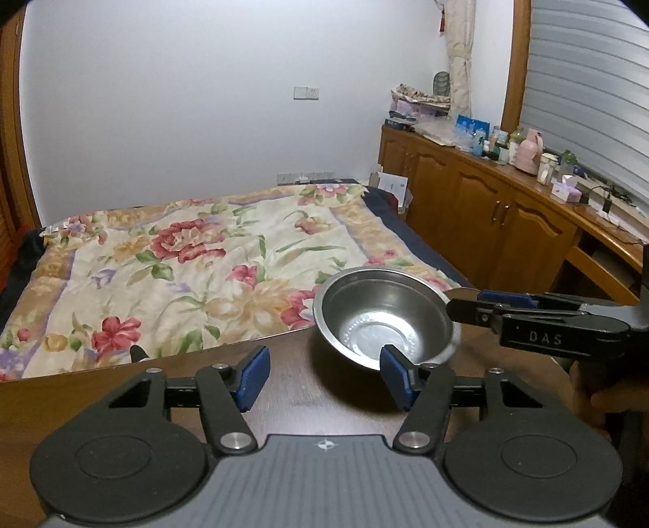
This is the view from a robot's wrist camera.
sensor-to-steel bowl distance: 1.0 feet
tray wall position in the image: no tray wall visible
